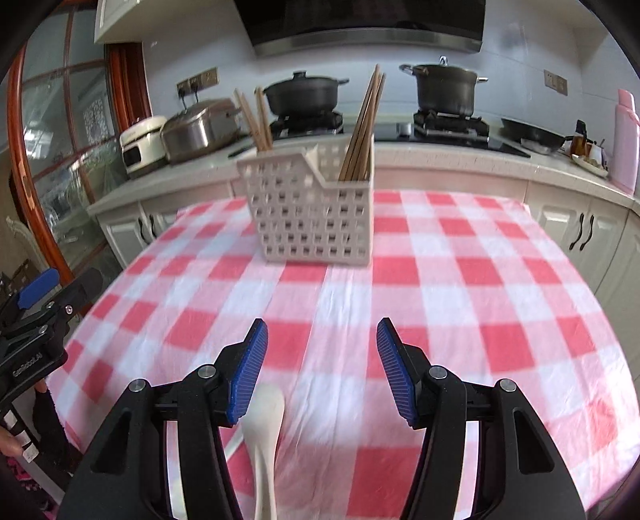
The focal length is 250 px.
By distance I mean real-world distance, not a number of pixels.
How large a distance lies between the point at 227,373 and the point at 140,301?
0.33 meters

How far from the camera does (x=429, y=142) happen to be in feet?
1.59

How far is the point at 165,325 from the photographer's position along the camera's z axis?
255 millimetres

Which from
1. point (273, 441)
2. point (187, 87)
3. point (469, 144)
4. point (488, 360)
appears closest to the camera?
point (273, 441)

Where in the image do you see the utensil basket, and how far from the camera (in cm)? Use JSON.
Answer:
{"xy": [312, 212], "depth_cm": 27.0}

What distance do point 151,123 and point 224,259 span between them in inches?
35.37

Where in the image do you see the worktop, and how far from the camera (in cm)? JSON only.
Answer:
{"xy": [459, 288], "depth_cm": 25.0}

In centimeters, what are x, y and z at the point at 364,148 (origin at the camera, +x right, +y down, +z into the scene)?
(5.0, -13.6, 26.3)

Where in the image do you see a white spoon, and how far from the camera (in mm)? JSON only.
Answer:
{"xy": [264, 432], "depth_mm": 146}

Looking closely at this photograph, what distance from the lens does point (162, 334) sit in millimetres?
243

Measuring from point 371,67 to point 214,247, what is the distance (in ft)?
3.07

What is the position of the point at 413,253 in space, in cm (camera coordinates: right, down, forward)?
(12.2, -1.5, 31.4)

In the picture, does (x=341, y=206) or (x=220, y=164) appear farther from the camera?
(x=220, y=164)

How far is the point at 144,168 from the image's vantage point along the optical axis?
783 mm

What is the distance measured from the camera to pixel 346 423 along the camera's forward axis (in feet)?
0.51

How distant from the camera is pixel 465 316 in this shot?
0.713ft

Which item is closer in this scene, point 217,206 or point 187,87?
point 217,206

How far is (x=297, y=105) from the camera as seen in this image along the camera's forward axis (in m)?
0.61

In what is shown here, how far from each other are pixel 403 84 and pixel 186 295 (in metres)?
1.05

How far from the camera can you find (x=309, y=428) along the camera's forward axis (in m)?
0.16
